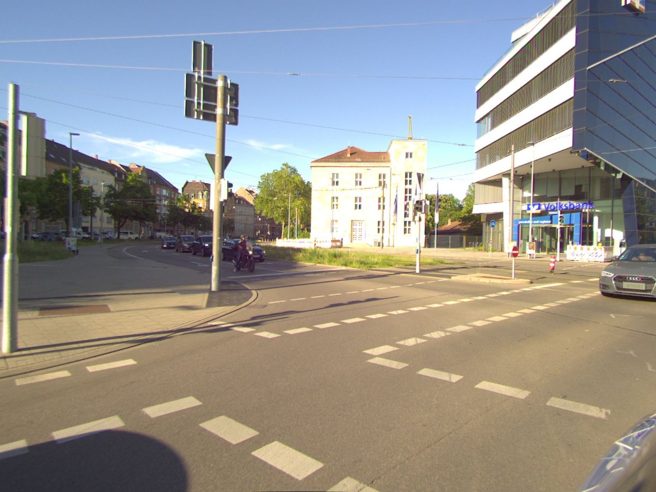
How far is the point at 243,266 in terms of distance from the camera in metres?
19.3

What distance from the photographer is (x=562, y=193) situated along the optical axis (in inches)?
1671

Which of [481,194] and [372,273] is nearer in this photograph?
[372,273]

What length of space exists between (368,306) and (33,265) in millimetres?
15814

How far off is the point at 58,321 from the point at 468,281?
486 inches

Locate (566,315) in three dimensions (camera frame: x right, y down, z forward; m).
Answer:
(4.71, 1.33, 8.44)

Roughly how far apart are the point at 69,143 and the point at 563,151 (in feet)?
126

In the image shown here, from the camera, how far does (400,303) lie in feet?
32.9

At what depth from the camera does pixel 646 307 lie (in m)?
9.45

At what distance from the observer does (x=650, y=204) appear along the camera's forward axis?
36209mm

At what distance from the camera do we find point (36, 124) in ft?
17.7

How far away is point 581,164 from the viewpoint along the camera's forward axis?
40.5 m

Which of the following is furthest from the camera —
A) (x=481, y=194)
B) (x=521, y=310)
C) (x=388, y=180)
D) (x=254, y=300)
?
(x=388, y=180)

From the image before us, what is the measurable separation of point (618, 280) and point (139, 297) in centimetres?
1223

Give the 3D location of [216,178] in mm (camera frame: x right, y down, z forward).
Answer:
(-3289, -1928, 11784)

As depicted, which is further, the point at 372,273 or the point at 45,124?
the point at 372,273

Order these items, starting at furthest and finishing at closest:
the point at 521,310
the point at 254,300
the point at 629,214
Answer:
the point at 629,214 > the point at 254,300 > the point at 521,310

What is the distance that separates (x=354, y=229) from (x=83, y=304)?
55.6 m

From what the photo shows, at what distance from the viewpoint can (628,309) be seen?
30.3ft

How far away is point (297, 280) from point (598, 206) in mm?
36841

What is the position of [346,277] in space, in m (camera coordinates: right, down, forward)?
(0.73, 1.22, 16.54)

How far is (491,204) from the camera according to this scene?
4974cm

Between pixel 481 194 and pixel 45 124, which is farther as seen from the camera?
pixel 481 194
